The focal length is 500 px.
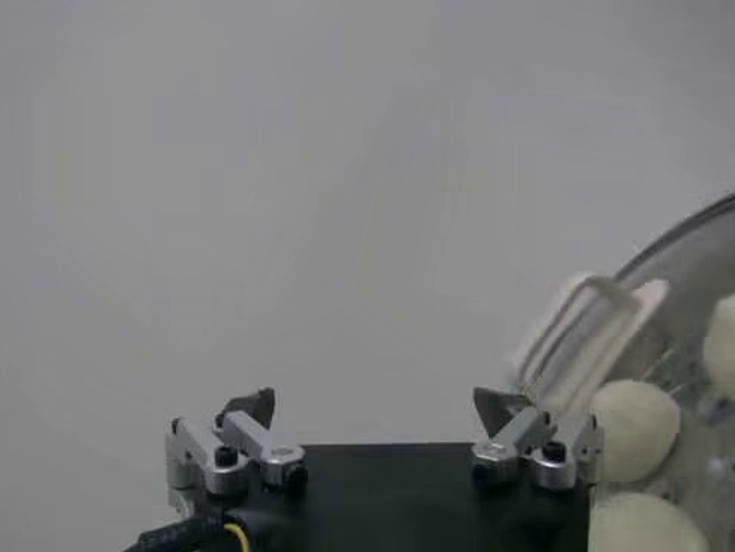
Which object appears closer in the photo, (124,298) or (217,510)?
(217,510)

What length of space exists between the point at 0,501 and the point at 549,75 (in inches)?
34.15

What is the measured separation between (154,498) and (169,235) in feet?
1.046

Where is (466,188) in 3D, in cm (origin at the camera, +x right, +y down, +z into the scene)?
(12.5, -11.1, 63.6)

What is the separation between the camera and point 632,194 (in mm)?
647

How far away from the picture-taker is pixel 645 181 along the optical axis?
0.651 metres

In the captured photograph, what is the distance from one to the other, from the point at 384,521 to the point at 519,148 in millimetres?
595

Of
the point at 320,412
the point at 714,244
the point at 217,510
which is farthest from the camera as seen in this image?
the point at 320,412

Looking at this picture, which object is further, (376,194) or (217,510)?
(376,194)

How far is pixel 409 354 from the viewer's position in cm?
60.6

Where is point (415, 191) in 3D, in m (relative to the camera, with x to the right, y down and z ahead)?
(0.060, -0.107, 0.633)

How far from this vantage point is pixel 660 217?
64.4 centimetres

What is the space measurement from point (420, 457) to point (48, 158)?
668 mm

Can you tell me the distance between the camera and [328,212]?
2.054 feet

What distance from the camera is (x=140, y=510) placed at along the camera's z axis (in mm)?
568

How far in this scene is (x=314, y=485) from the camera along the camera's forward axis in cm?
15.2

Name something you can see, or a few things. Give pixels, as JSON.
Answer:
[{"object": "handle", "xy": [585, 339]}]

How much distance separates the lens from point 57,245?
0.611 m
